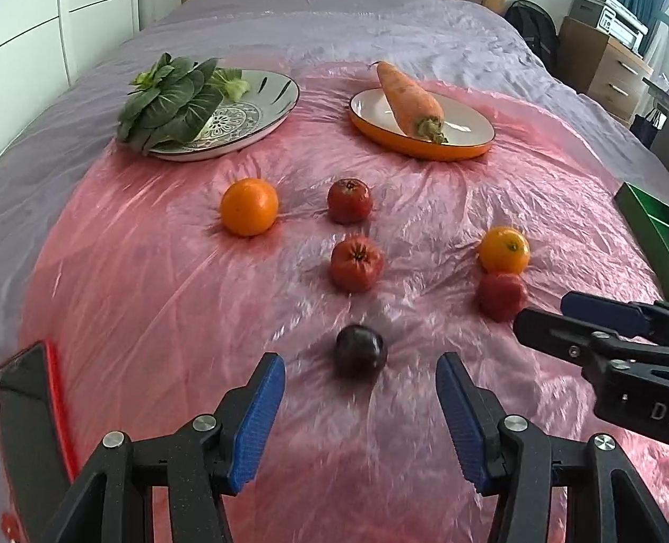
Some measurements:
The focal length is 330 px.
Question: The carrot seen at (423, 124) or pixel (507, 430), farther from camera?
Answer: the carrot seen at (423, 124)

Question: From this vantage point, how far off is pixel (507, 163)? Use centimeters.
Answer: 30.1 centimeters

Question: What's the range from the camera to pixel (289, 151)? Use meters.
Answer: 0.278 meters

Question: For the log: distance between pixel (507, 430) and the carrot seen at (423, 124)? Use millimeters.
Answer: 289 millimeters

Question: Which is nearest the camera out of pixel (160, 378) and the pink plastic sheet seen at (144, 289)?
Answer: pixel (160, 378)

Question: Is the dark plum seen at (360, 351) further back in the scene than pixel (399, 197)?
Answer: no

